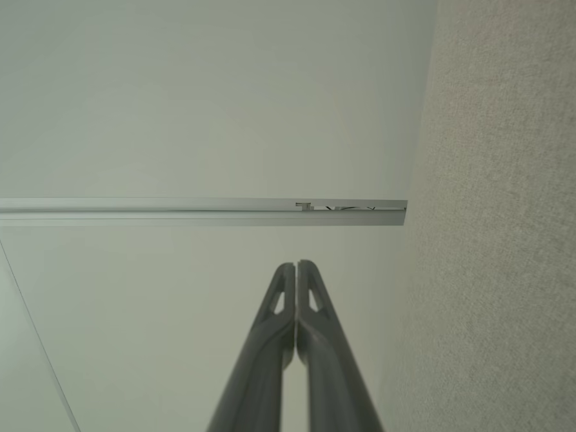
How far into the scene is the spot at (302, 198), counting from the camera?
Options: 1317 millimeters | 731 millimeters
731 millimeters
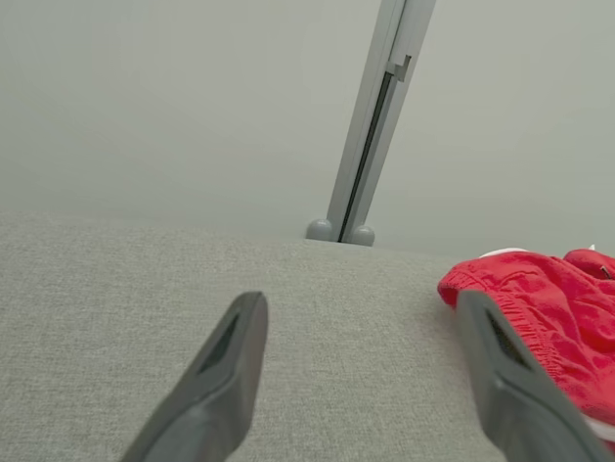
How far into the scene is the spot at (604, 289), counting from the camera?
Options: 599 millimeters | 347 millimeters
347 millimeters
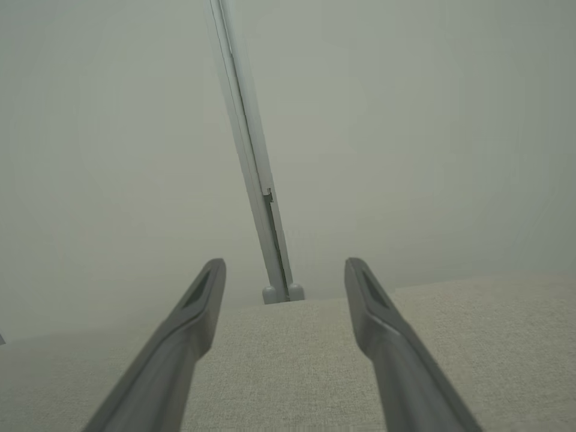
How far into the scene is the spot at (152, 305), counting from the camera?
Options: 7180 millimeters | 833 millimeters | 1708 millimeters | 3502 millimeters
833 millimeters
